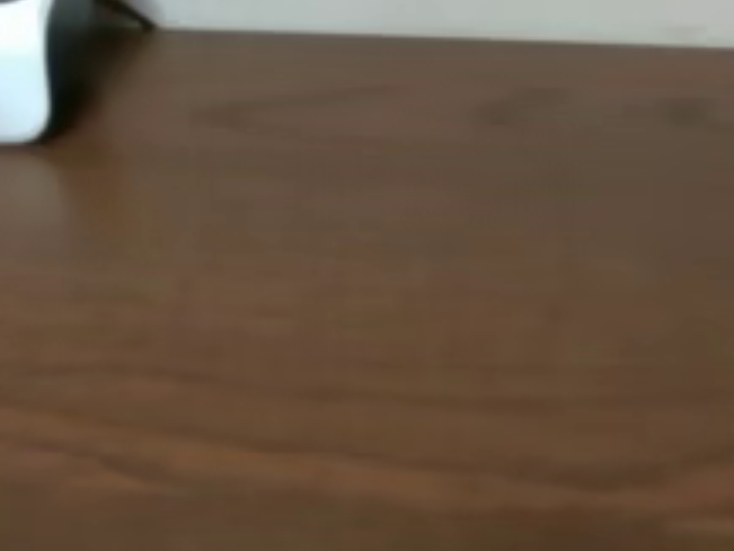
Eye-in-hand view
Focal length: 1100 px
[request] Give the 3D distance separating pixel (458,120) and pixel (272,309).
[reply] Approx. 16.8 cm.
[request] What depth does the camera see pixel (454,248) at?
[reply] Approx. 43.1 cm.
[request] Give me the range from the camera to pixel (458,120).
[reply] Approx. 52.3 cm.
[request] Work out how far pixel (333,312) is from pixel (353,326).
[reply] Approx. 1.2 cm.
